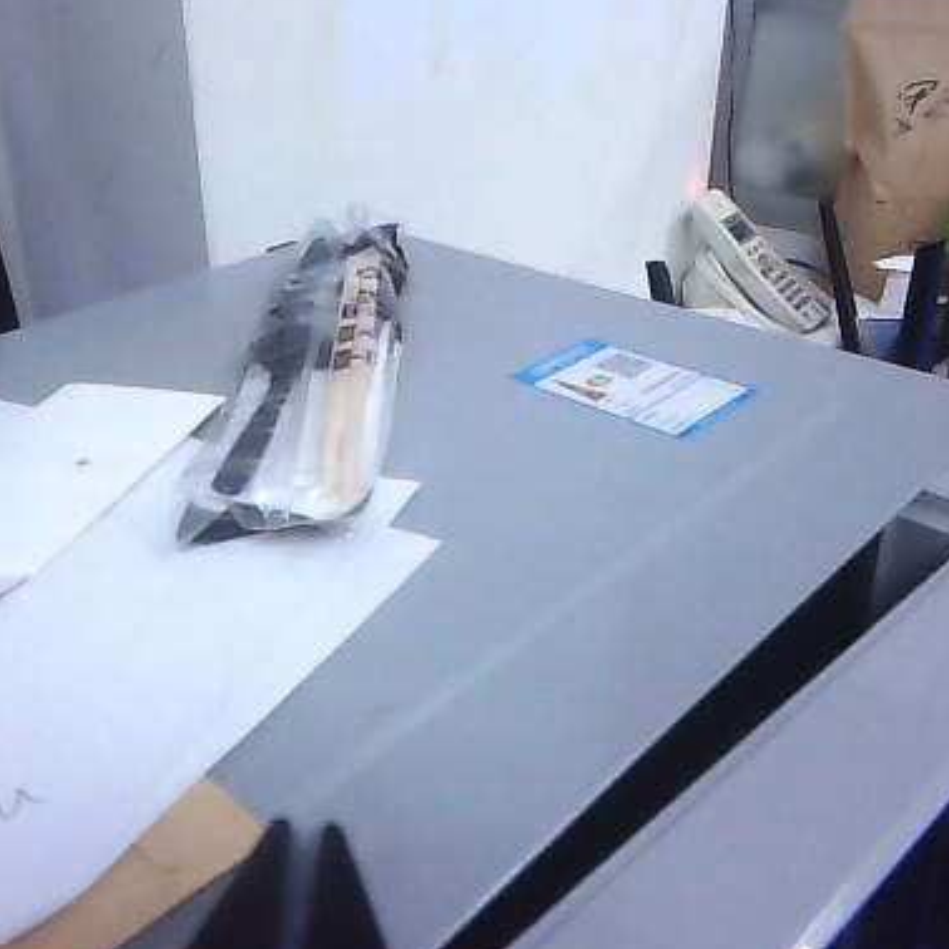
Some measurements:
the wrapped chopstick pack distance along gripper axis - 23 cm
